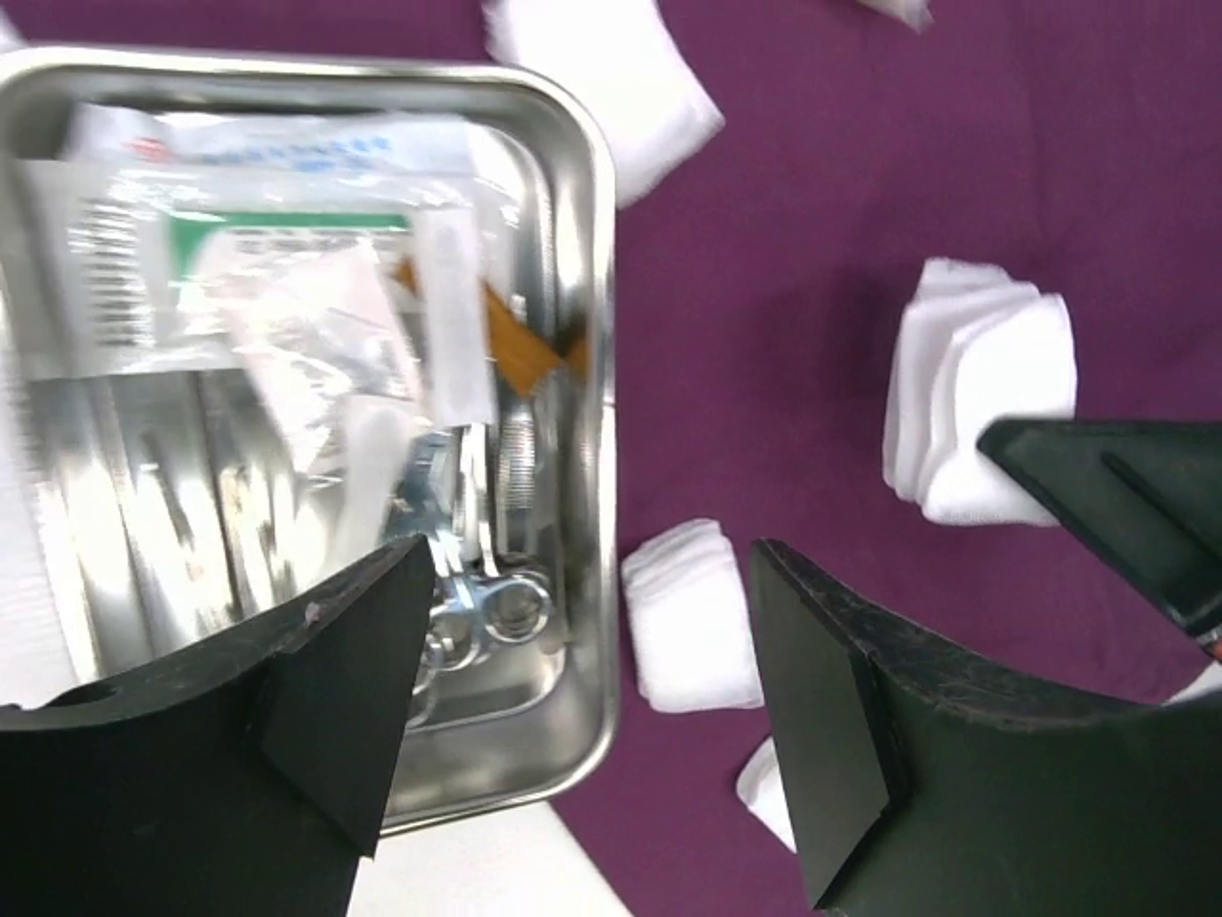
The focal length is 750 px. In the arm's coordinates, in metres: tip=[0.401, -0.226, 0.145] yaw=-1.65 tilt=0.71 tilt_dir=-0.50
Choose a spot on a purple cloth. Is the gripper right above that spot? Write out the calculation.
Purple cloth: pixel (1037, 138)
Spot straight below the gripper: (484, 433)
Error right in the picture ~ 0.234 m
Error up in the picture ~ 0.108 m
Picture right, in the arm's axes = (cos(yaw), sin(yaw)) = (cos(-1.65), sin(-1.65)) = (-0.079, -0.997)
Picture up, in the arm's axes = (-sin(yaw), cos(yaw)) = (0.997, -0.079)
Move = error right * picture right + error up * picture up = 0.234 * (-0.079, -0.997) + 0.108 * (0.997, -0.079) = (0.089, -0.242) m
Goal = tip + move = (0.401, -0.226) + (0.089, -0.242) = (0.490, -0.468) m
Length of the move = sqrt(0.089**2 + (-0.242)**2) = 0.258 m
Lined up (within 0.02 m)? 0.258 >= 0.02, so no
